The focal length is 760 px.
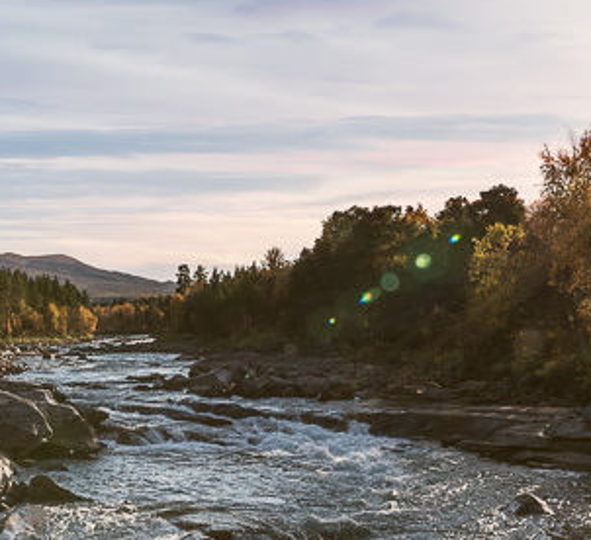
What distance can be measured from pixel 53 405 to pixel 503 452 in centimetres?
1856

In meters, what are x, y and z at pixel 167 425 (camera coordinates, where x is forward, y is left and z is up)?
(37.13, 6.41, -7.80)

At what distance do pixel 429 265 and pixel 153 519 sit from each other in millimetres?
63302

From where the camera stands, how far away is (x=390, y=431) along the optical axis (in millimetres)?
36679

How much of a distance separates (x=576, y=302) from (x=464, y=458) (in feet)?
76.3

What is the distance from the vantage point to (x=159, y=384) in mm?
57415

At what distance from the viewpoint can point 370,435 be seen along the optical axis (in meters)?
36.6

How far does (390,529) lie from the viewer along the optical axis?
781 inches

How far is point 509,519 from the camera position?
2125 centimetres

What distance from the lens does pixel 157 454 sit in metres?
30.8

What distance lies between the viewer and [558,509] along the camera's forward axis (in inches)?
884

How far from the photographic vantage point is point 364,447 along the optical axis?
110 feet

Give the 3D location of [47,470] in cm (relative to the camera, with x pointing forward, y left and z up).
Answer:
(2604, 896, -723)

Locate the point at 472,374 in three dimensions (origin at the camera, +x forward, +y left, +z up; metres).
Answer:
(52.79, -11.57, -7.29)

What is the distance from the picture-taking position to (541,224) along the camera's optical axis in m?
56.1
